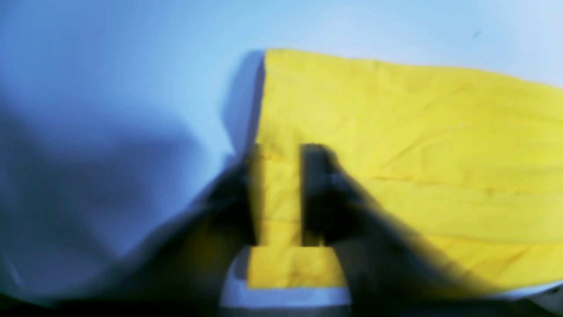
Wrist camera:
Tell me the distance from the camera to the point at (94,152). [m] A rough figure will do.
Answer: 0.21 m
The point at (436,208) is how far from the camera? [m] A rough figure will do.
Answer: 0.18 m
From this vantage point, how far off is the point at (205,139)? [m] A rough figure will do.
Answer: 0.21 m
How far does the point at (349,41) lie from the point of view of this shot? [m] A rough figure will do.
Answer: 0.20 m
How far away from the viewer does the point at (107,79) sit? [m] A rough figure will do.
Answer: 0.21 m
